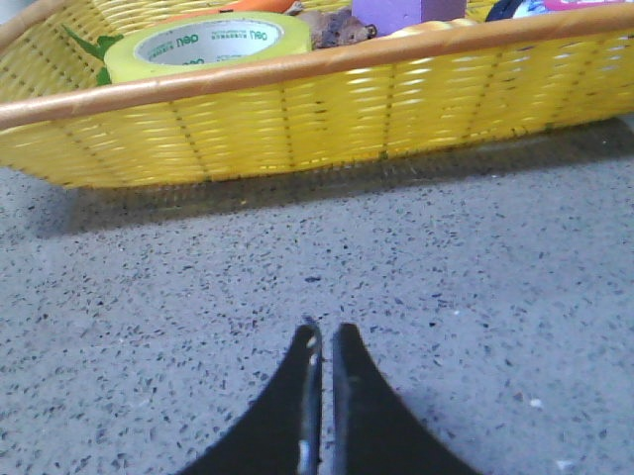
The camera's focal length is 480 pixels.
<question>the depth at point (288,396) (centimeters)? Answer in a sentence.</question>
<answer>The estimated depth of point (288,396) from the camera is 8.2 cm.</answer>
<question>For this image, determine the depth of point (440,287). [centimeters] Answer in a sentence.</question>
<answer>Along the camera's viewing axis, point (440,287) is 18.2 cm out.</answer>
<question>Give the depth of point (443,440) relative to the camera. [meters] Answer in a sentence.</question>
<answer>The distance from the camera to point (443,440) is 0.137 m.</answer>
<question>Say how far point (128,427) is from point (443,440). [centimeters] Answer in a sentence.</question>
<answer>The distance from point (128,427) to point (443,440) is 9.4 cm.</answer>
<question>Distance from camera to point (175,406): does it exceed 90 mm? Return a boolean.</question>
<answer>True</answer>
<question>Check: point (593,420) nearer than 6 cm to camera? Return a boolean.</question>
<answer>False</answer>
